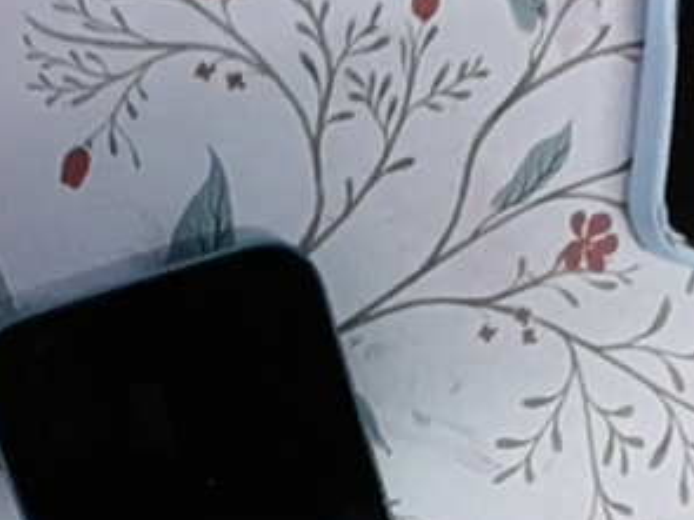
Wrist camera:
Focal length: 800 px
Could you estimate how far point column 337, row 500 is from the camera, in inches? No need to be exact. 6
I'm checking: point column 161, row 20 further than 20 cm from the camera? no
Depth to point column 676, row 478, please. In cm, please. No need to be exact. 19
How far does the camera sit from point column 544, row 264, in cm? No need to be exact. 18
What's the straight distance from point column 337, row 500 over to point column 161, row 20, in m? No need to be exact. 0.10
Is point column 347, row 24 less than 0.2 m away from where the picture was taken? yes
